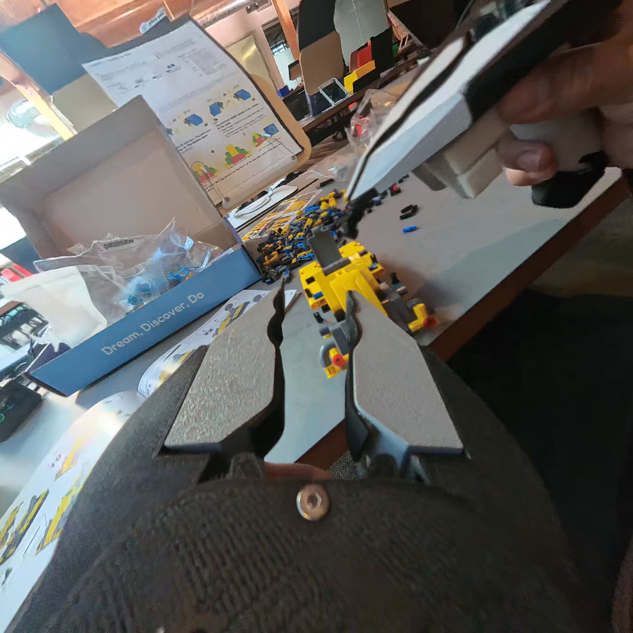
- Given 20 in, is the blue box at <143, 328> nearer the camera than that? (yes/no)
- Yes.
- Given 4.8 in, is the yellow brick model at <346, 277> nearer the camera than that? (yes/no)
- No.
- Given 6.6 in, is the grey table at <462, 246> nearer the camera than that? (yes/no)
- No.
